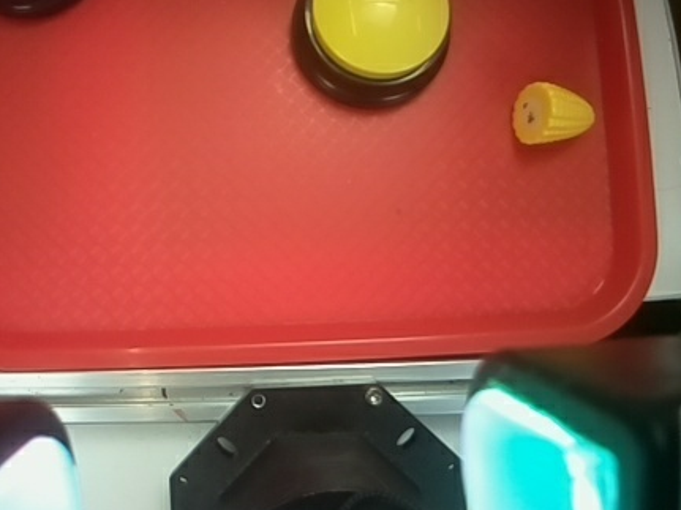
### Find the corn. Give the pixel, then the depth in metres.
(550, 114), 0.285 metres

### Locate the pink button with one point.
Not in the image

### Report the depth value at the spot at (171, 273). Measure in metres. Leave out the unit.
0.276

